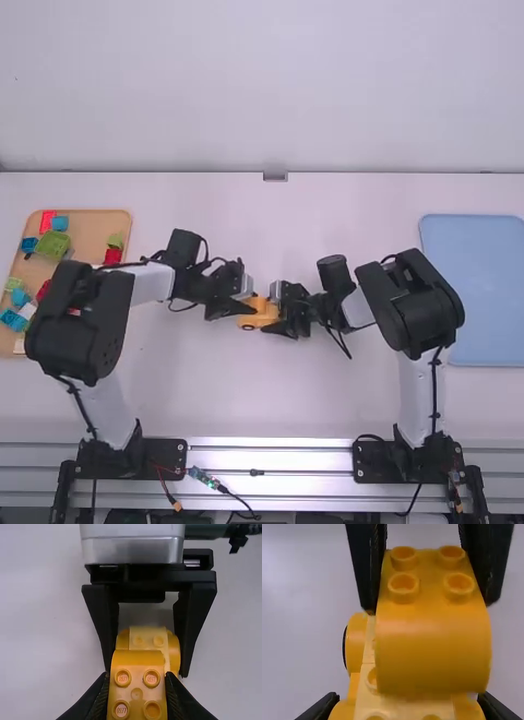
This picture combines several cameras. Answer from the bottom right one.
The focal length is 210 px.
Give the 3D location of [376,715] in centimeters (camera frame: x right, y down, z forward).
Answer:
(-0.5, 2.7, 6.2)

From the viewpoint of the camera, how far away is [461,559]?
7.4 cm

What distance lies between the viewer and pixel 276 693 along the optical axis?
0.384ft

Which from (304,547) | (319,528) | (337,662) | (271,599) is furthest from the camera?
(319,528)

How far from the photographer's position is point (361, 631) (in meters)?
0.084

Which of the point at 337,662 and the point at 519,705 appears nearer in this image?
the point at 519,705

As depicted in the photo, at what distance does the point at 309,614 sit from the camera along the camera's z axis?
0.154 meters

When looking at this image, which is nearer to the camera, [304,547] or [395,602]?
[395,602]

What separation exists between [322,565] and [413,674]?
16.3 cm

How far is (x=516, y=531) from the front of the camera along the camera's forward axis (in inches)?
8.09

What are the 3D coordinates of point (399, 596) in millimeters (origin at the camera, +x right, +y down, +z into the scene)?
(2, -8, 63)

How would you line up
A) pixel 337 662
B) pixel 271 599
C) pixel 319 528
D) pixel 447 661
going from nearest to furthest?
pixel 447 661, pixel 337 662, pixel 271 599, pixel 319 528

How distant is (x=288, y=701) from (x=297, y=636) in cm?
4.4

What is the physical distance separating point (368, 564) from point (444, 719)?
5.1cm

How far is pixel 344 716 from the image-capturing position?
0.069 meters

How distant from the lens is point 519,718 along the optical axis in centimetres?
6.4

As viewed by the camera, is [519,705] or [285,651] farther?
[285,651]

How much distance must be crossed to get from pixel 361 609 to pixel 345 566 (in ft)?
0.188

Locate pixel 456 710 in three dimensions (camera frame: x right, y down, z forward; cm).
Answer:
(1.9, 2.7, 6.3)

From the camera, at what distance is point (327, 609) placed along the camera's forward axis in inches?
6.13

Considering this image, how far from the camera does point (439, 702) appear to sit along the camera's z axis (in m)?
0.064

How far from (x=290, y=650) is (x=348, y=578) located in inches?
2.90

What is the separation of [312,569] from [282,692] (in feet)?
0.368
